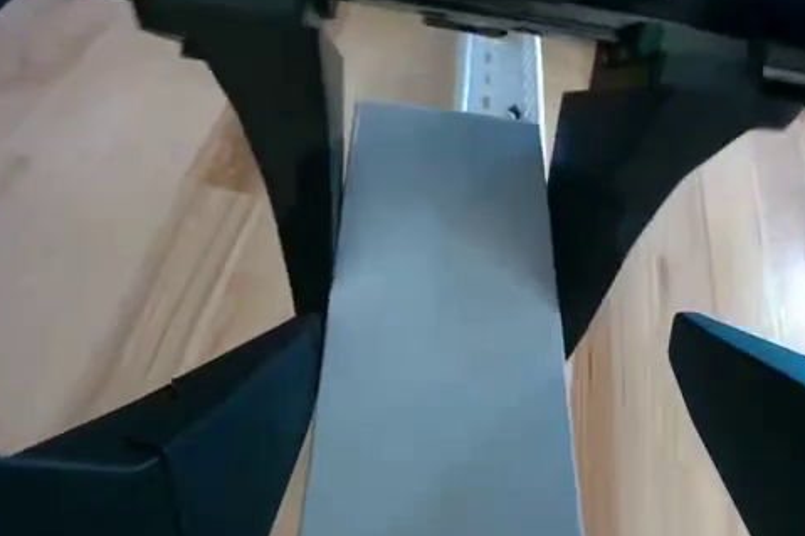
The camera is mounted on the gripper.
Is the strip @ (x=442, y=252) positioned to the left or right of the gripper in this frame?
Left.
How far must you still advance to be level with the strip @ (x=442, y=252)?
0.8 centimetres.
